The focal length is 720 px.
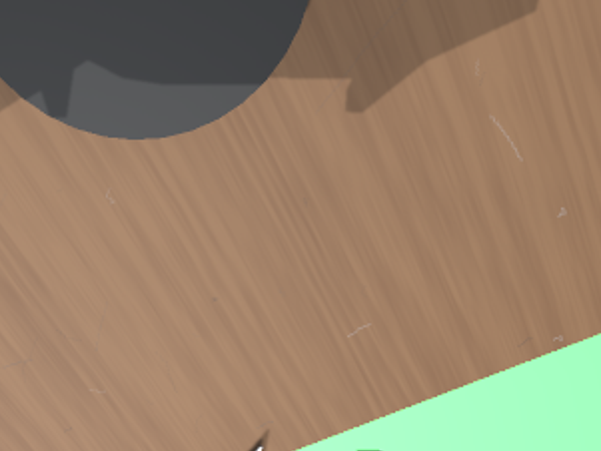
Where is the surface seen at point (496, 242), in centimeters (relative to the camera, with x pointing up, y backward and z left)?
(-0.6, -23.4, -6.0)

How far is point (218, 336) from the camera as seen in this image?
23.7 cm

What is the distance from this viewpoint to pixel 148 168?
212 millimetres

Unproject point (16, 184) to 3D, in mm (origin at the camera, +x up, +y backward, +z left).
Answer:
(13, -209, 85)

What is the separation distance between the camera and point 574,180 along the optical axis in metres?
0.228

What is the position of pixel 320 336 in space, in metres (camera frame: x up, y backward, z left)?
(-0.037, -0.242, -0.006)

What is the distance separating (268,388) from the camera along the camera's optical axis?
9.77 inches

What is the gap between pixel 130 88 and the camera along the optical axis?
0.198m

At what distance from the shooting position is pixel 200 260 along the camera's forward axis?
8.88 inches

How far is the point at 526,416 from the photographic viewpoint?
26.6 cm

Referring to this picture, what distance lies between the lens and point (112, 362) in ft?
0.779

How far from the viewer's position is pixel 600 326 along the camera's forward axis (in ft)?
0.823
